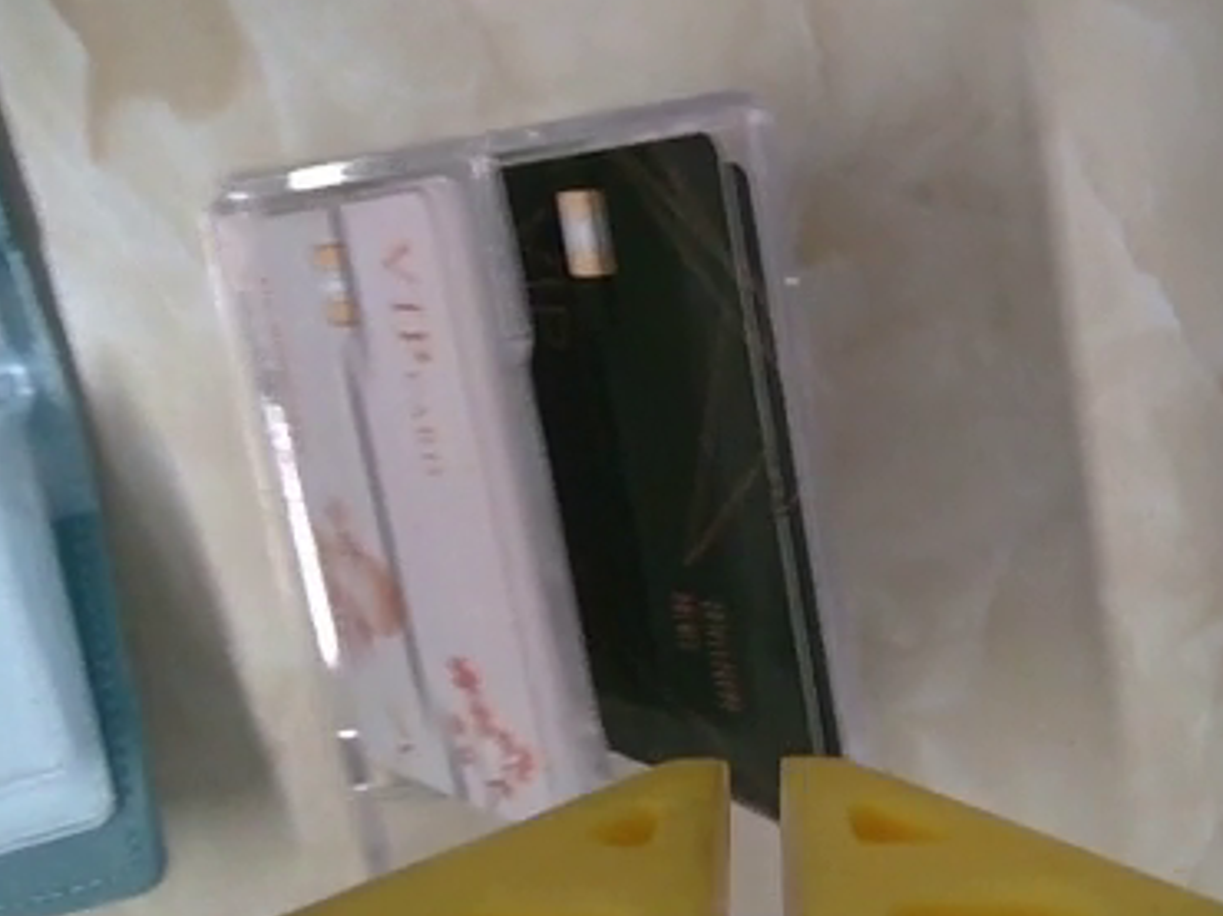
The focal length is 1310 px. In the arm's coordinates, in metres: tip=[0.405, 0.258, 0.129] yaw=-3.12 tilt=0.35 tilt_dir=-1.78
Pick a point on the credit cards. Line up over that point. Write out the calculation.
Credit cards: pixel (669, 484)
Spot straight below the gripper: (709, 564)
Error right in the picture ~ -0.005 m
Error up in the picture ~ 0.009 m
Picture right, in the arm's axes = (cos(yaw), sin(yaw)) = (cos(-3.12), sin(-3.12)) = (-1.000, -0.022)
Picture up, in the arm's axes = (-sin(yaw), cos(yaw)) = (0.022, -1.000)
Move = error right * picture right + error up * picture up = -0.005 * (-1.000, -0.022) + 0.009 * (0.022, -1.000) = (0.005, -0.009) m
New position = tip + move = (0.405, 0.258) + (0.005, -0.009) = (0.410, 0.249) m
Length of the move = sqrt(0.005**2 + (-0.009)**2) = 0.010 m
Already lined up (within 0.02 m)? 0.010 < 0.02, so yes
